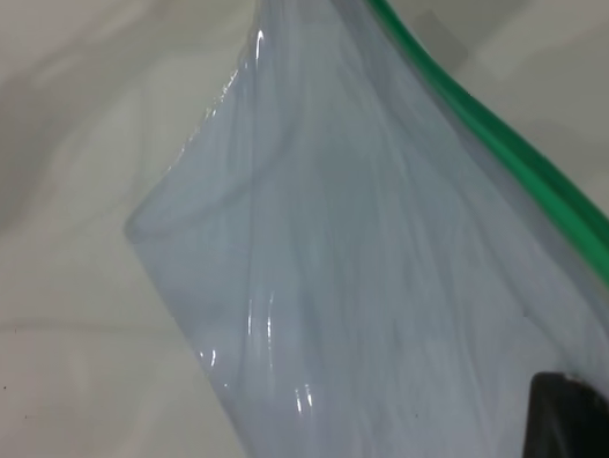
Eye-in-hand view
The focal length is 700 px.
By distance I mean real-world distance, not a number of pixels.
Please compute the straight-line distance between the spot at pixel 599,60 and the spot at pixel 190,82. Answer: approx. 20.4 cm
So how far away from us is the spot at pixel 607,74 in this picture? Answer: approx. 29.5 cm
Camera-to-spot at pixel 599,60 range? Answer: approx. 29.8 cm
What depth does the camera see the spot at pixel 353,182 at? Answer: approx. 29.5 cm
Check whether the distance from the camera to the spot at pixel 20,329 is below 60 cm. Answer: yes
Tell me if the spot at pixel 153,389 is nearer to the camera than 20 cm. Answer: no
From where this photo was taken, how far away is the spot at pixel 292,32? Answer: approx. 33.3 cm
Check whether the distance from the camera to the spot at pixel 190,82 is below 20 cm. Answer: no
